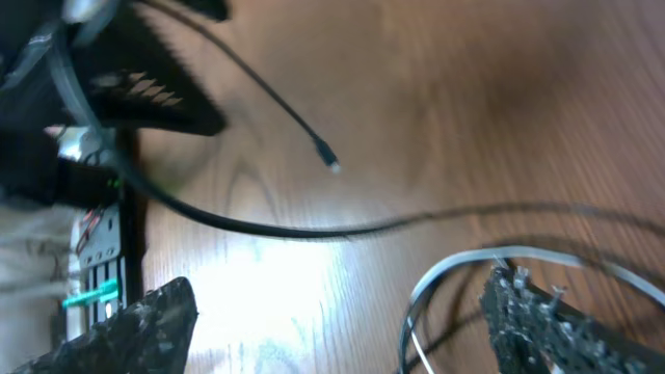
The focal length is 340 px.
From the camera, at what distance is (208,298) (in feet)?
1.261

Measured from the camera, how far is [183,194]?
43.5 cm

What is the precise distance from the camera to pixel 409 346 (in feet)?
0.989

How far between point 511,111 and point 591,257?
0.471 feet

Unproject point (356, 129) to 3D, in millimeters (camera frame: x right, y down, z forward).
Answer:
(30, -62, 373)

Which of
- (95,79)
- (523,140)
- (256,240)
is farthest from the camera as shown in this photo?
(256,240)

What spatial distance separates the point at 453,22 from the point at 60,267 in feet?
1.849

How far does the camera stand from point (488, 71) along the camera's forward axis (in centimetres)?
33.9

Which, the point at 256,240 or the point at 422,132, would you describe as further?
the point at 256,240

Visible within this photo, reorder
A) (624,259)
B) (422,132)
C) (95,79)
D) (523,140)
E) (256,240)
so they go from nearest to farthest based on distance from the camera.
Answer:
(95,79)
(624,259)
(523,140)
(422,132)
(256,240)

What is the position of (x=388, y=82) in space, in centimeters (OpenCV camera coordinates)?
(6.5, -11.4, 37.4)

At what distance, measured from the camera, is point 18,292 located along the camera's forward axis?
406mm

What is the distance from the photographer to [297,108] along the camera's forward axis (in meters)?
0.406

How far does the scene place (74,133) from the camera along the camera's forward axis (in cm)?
47.1

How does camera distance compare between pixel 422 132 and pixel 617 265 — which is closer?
pixel 617 265

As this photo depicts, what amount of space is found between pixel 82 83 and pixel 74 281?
1.397 ft

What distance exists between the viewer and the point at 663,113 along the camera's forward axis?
11.04 inches

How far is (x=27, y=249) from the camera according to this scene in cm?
41.1

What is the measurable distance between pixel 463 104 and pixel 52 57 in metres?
0.325

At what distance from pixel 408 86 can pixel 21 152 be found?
415mm

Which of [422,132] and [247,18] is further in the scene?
[247,18]

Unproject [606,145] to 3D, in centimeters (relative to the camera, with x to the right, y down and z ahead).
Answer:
(23.9, -3.4, 28.8)

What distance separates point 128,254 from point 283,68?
305mm
